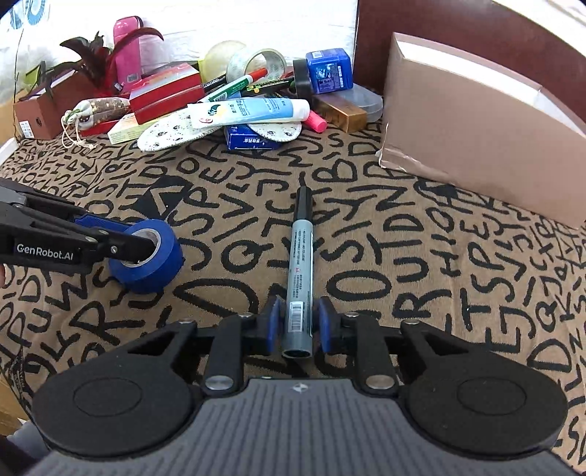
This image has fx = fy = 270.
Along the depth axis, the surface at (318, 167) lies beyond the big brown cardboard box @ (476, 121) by 7.7 cm.
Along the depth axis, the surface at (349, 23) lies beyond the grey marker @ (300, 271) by 20.9 cm.
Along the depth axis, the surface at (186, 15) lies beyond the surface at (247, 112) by 14.4 cm.
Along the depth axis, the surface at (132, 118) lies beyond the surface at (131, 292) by 15.7 cm.
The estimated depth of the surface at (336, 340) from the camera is 9.1 cm.
